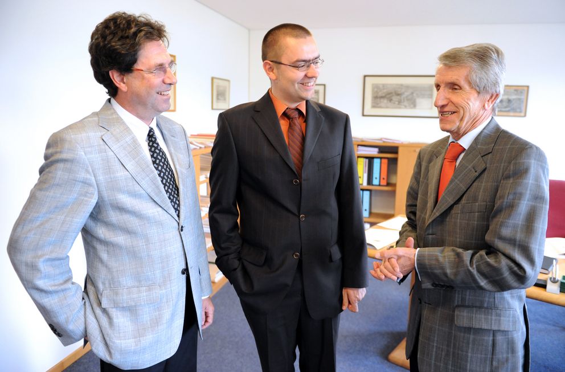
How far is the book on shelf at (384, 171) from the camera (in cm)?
523.0
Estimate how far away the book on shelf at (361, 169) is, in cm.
529.3
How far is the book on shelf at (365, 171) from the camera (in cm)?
529.3
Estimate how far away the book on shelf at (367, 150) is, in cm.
524.6
